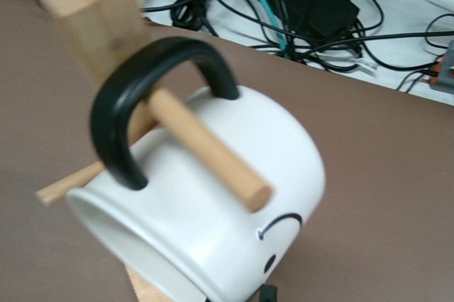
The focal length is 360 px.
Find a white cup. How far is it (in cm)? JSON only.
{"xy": [187, 235], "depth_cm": 12.4}
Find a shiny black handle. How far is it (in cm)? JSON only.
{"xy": [131, 81], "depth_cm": 10.2}
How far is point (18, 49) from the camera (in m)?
0.47
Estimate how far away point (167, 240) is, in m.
0.12
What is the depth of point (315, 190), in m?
0.16
